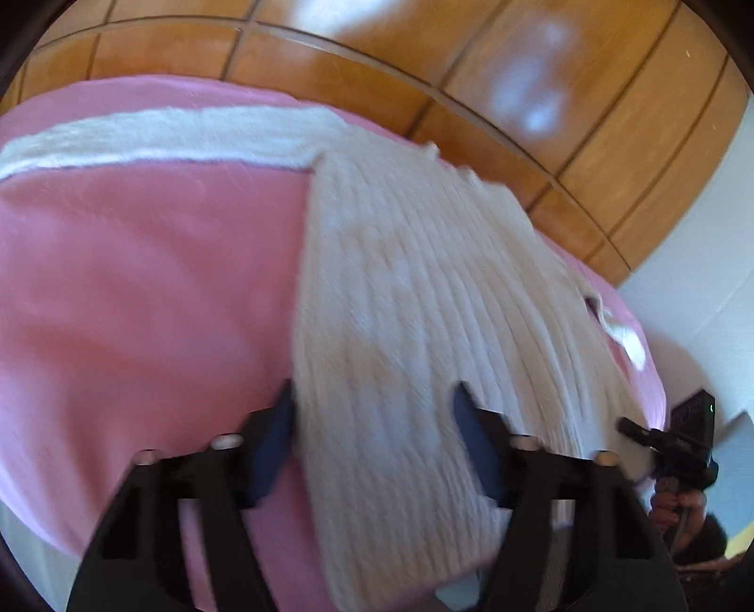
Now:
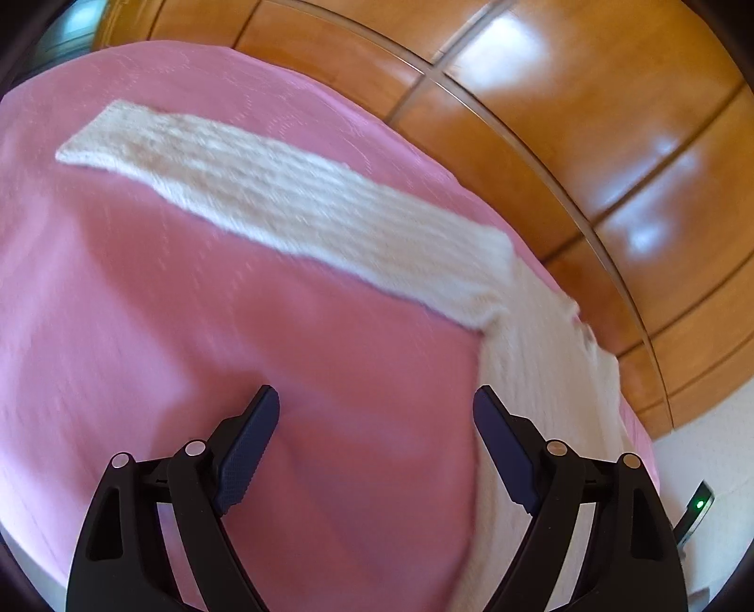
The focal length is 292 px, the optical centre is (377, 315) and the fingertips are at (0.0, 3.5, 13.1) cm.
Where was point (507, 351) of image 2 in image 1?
[337, 169]
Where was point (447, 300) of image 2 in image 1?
[268, 154]
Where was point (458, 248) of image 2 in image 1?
[276, 124]
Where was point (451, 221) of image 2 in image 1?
[266, 110]
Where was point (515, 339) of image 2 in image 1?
[348, 162]
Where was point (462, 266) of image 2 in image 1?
[280, 131]
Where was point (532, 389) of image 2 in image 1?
[381, 195]
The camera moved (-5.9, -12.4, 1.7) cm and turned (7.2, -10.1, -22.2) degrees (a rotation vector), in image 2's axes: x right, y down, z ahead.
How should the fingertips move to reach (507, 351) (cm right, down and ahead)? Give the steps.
Same point in image 1: (337, 169)
Lens distortion: too large to triangulate
Estimated depth ≈ 22.0 cm
Right of the camera ≈ 10.6 cm
Down from the camera ≈ 2.9 cm
From the fingertips = (right, down, depth) - fingertips = (10.6, 2.9, 22.0) - (0.0, 3.5, 13.1) = (10.6, -0.6, 8.9) cm
Would the fingertips close on that exact spot? no
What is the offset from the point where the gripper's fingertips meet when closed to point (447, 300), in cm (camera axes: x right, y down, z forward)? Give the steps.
Same point in image 1: (268, 154)
Lens distortion: too large to triangulate
Estimated depth ≈ 22.9 cm
Right of the camera = (x - centre x) · depth / focal length = (447 - 377) · 22.9 / 292 = 5.5 cm
Down from the camera = (y - centre y) · depth / focal length = (300 - 315) · 22.9 / 292 = -1.2 cm
From the fingertips = (right, down, depth) - fingertips = (5.5, -1.2, 22.9) - (0.0, 3.5, 13.1) = (5.5, -4.7, 9.8) cm
Would the fingertips close on that exact spot? no
